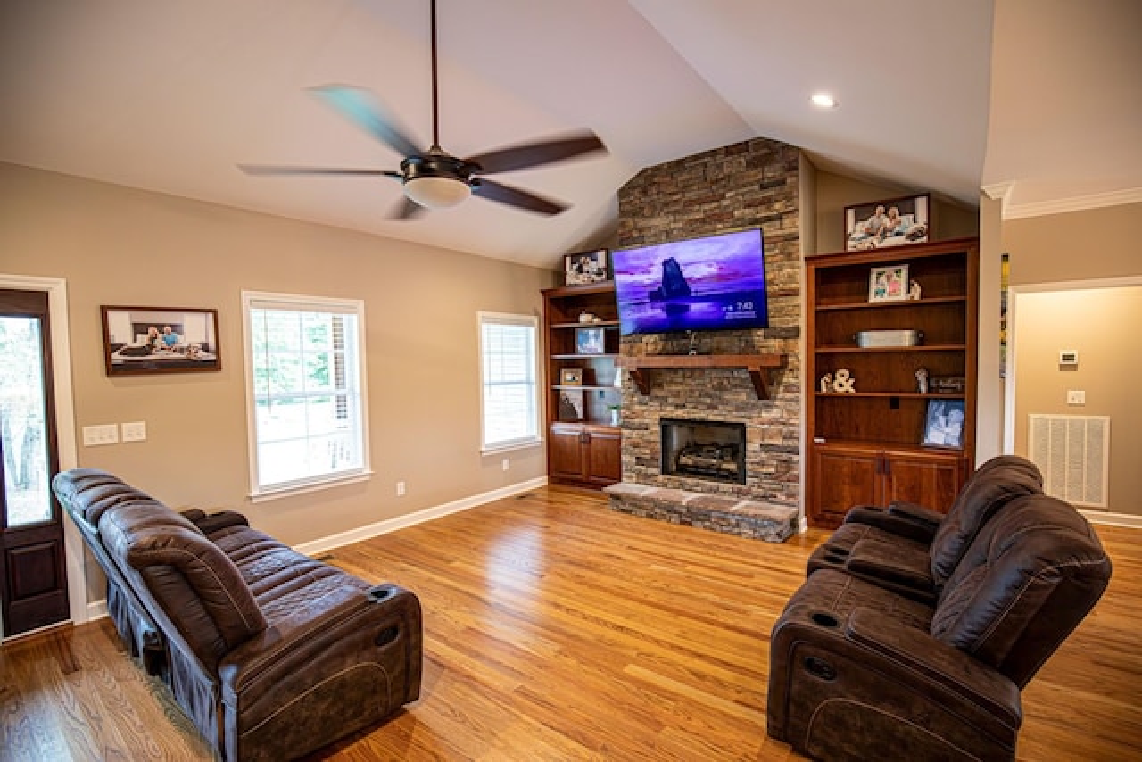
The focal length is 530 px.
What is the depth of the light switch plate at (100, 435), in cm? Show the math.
Edge pixels: (82, 436), (119, 433)
Physical size ≈ 24.0 cm
Size in pixels = √((119 - 82)² + (436 - 433)²) = 37 px
Depth = focal length × physical size / size in pixels = 530 × 24.0 / 37 = 343.8 cm
